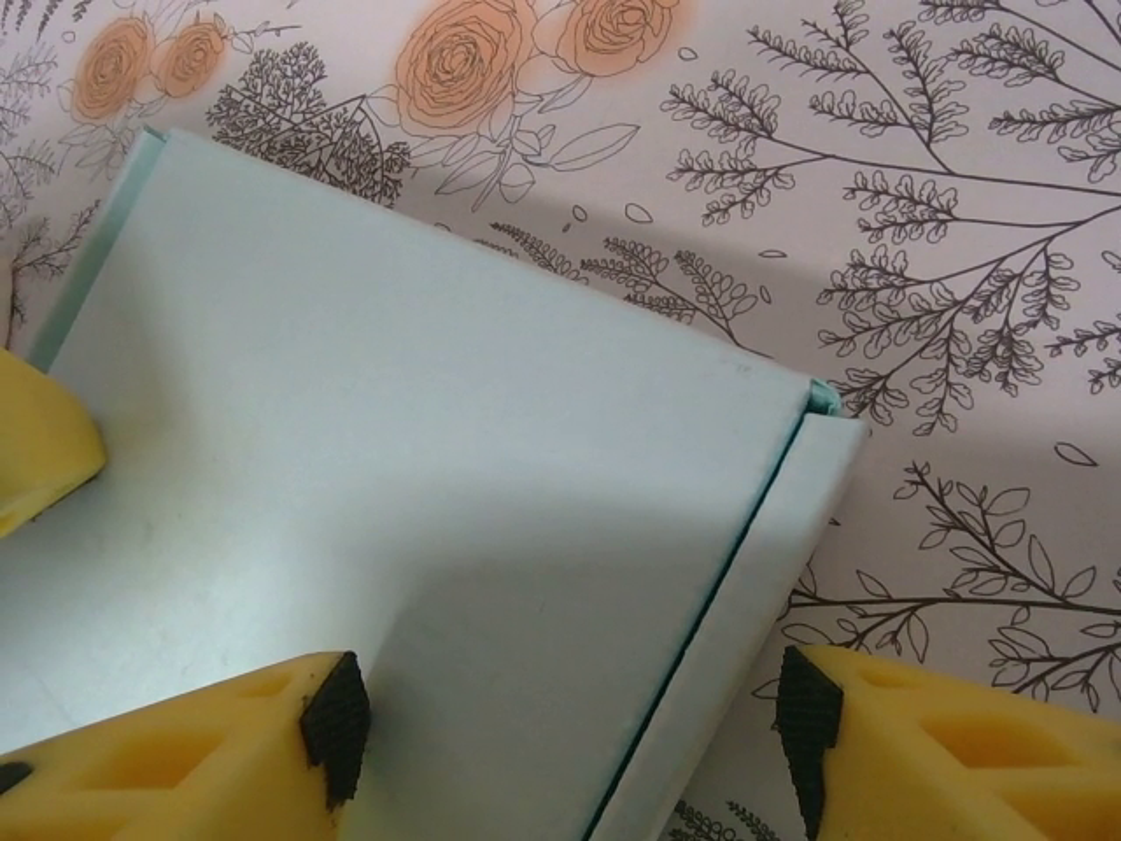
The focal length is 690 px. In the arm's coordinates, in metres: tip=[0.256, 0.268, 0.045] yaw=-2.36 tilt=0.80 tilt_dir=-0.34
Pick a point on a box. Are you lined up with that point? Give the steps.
Box: at (440, 440)
Where the gripper would land if it went straight down: (574, 680)
Gap right in the picture: about -0.017 m
Gap up in the picture: about 0.034 m
Picture right, in the arm's axes = (cos(yaw), sin(yaw)) = (cos(-2.36), sin(-2.36)) = (-0.710, -0.704)
Picture up, in the arm's axes = (-sin(yaw), cos(yaw)) = (0.704, -0.710)
Move = gap right * picture right + gap up * picture up = -0.017 * (-0.710, -0.704) + 0.034 * (0.704, -0.710) = (0.036, -0.012) m
New position = tip + move = (0.256, 0.268) + (0.036, -0.012) = (0.292, 0.256) m
Length of the move = sqrt(0.036^2 + (-0.012)^2) = 0.038 m
Lined up (within 0.02 m)? 0.038 >= 0.02, so no
